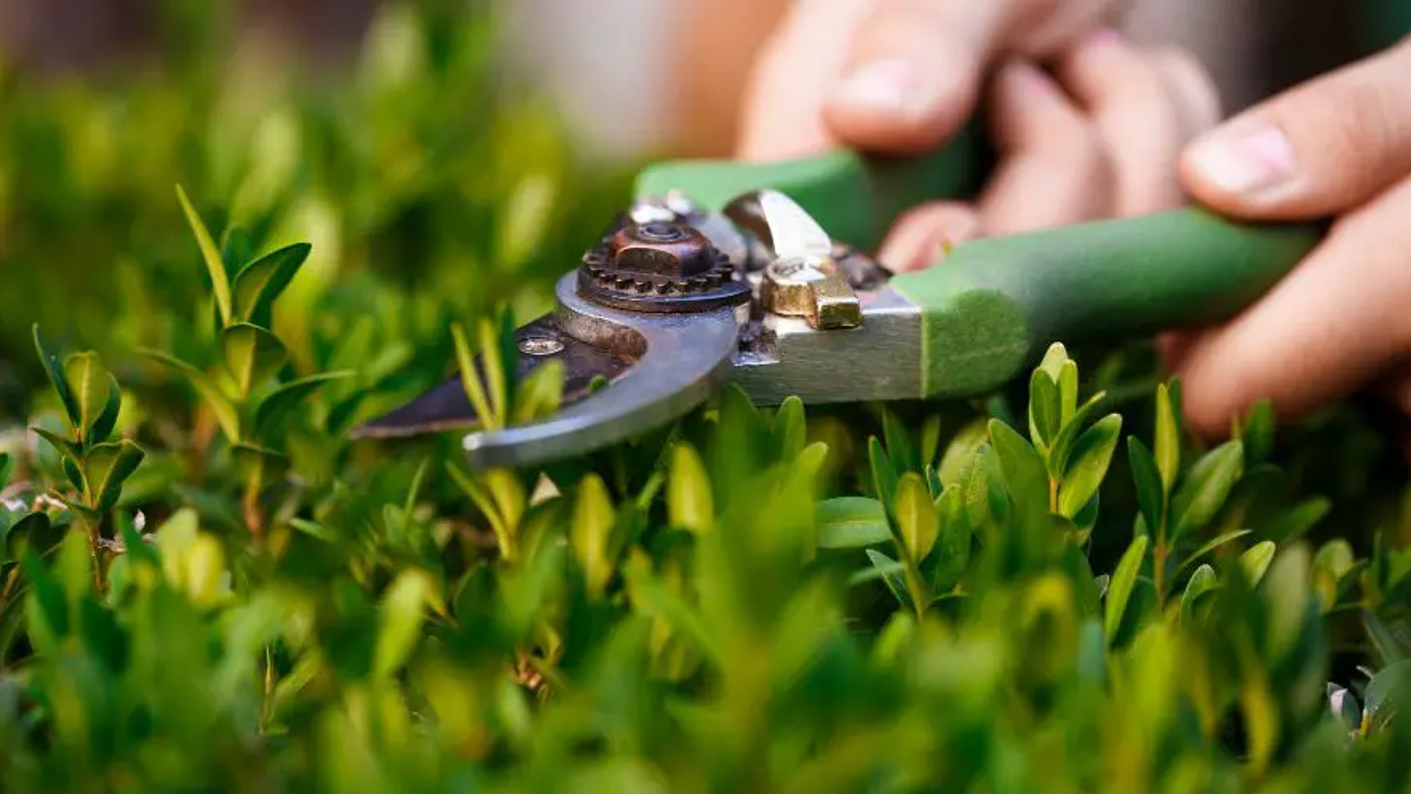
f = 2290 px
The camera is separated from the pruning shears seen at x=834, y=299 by 394 mm.
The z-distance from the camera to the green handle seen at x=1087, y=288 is 424 mm.
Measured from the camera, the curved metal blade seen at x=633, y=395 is 351 mm away.
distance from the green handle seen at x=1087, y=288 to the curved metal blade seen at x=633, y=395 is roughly 114 mm
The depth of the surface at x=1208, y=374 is 457 mm.
